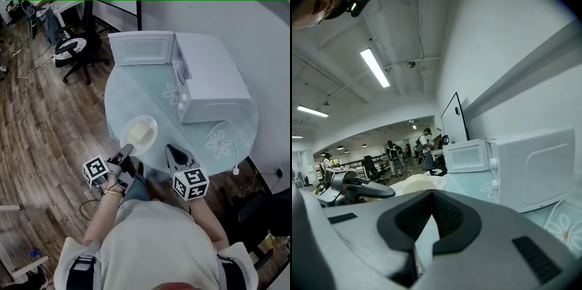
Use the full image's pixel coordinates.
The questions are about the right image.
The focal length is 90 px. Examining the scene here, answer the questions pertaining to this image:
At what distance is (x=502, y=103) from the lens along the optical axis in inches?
30.58

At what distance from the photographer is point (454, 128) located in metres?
1.60

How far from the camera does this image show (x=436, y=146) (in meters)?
3.56

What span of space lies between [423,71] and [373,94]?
2142 mm

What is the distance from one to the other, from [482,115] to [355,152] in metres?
6.07

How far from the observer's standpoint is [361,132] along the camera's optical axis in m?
2.84

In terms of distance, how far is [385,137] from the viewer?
13.499 feet

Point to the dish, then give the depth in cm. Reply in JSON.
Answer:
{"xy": [418, 184], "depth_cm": 18.3}

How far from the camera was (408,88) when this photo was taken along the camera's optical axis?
9.275 ft

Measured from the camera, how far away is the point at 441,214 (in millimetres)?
78

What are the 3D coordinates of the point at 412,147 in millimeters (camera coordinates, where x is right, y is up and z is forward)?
(-1272, -136, 4415)

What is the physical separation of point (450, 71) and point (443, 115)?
1.00m

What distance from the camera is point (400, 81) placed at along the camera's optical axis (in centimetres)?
227.4

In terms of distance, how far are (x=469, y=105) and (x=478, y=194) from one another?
1.21 metres

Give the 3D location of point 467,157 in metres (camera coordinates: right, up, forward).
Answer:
(0.244, -0.097, 0.671)

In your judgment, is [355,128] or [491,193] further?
[355,128]

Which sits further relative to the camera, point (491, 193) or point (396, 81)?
point (396, 81)

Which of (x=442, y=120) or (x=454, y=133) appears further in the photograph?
(x=442, y=120)
